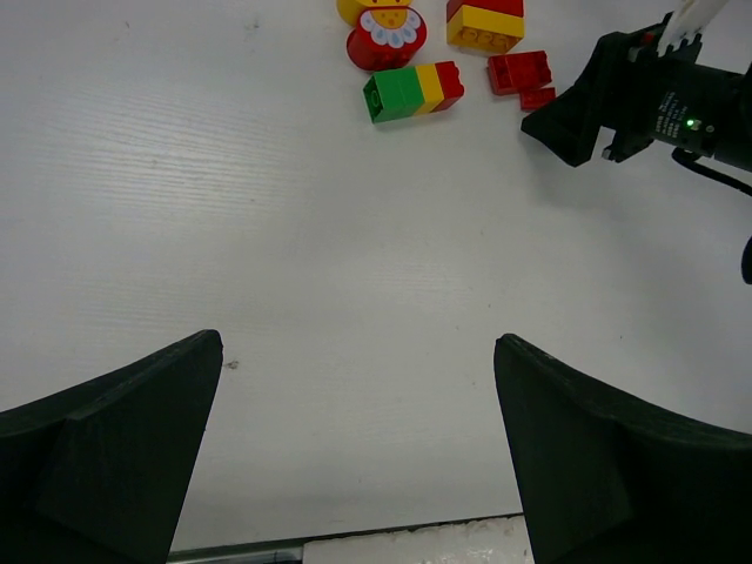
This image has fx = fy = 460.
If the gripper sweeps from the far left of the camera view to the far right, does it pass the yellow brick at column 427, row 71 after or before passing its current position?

After.

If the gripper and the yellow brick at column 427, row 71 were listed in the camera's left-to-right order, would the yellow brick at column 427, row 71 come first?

No.

